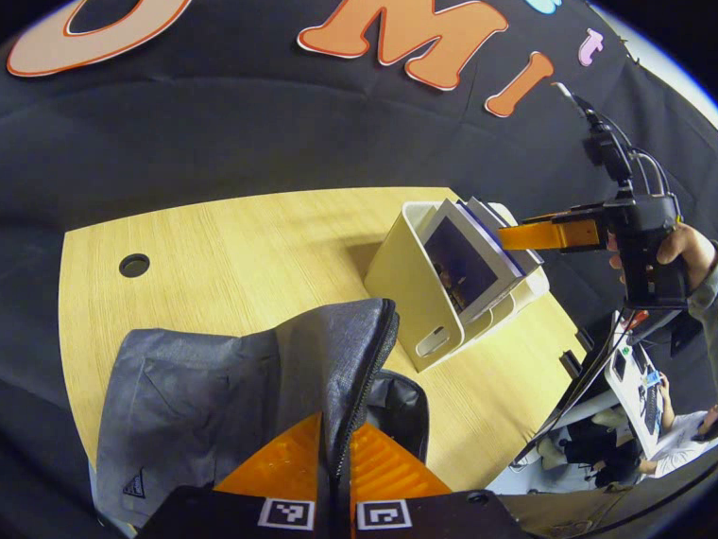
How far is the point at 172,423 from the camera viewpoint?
0.838 ft

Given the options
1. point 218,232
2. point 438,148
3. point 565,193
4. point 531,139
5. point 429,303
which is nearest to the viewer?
point 429,303

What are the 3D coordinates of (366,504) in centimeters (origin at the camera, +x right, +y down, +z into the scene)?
(0.4, 7.0, 5.7)

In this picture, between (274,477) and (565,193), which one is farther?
(565,193)

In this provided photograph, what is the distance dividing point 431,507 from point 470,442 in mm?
472

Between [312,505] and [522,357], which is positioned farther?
[522,357]

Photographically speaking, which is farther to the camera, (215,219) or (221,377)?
(215,219)

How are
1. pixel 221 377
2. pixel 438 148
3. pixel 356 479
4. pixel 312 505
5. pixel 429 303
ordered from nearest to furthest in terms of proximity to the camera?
pixel 312 505 → pixel 356 479 → pixel 221 377 → pixel 429 303 → pixel 438 148

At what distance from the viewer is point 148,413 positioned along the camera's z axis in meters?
0.25

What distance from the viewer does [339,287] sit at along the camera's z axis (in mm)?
537

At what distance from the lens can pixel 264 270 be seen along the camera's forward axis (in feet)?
1.65

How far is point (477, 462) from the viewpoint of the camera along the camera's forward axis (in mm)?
387

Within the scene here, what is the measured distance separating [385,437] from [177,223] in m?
0.56

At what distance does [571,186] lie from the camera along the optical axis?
106.8cm

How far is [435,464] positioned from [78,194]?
78.8 centimetres

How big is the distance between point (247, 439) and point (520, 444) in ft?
1.66

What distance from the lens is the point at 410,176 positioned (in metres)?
0.80

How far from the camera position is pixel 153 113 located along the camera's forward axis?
317 mm

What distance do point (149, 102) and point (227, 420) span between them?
51.1 centimetres

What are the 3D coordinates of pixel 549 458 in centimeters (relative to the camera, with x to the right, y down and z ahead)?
(114.9, 115.8, 114.4)

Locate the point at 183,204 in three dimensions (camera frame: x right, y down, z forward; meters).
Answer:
(-0.347, -0.158, 0.526)

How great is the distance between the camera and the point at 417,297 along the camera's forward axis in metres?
0.46

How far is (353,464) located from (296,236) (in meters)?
0.54
